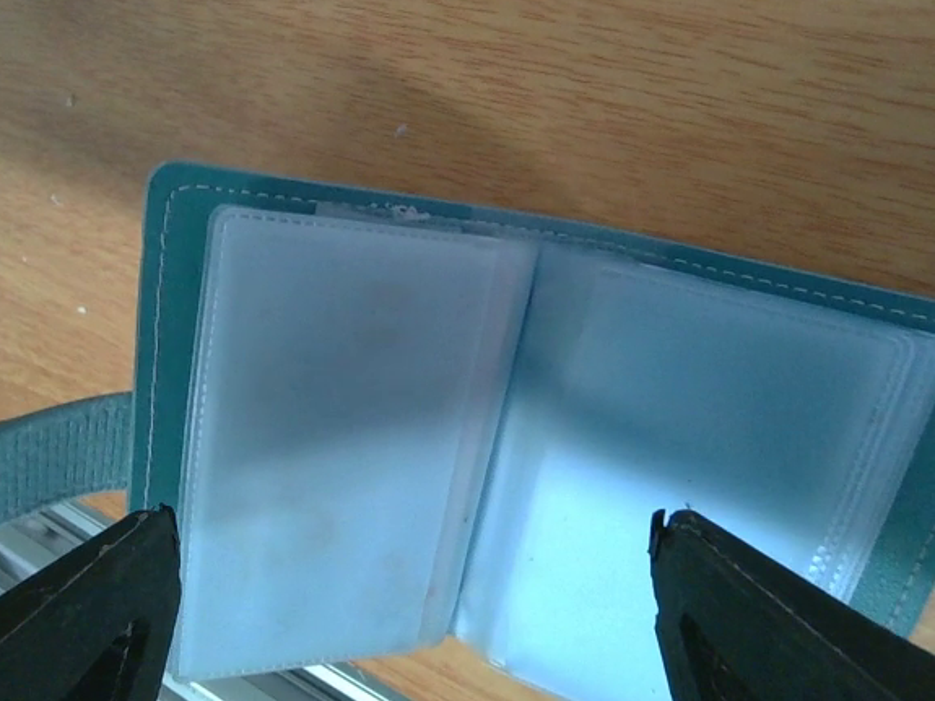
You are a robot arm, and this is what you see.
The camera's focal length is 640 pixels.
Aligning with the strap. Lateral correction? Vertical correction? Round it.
left 6 centimetres and up 1 centimetre
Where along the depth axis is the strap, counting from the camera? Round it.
10 centimetres
